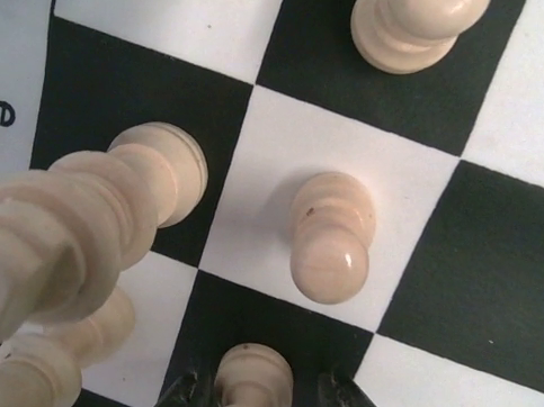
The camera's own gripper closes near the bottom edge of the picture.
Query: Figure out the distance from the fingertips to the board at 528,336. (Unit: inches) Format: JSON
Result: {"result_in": 2}
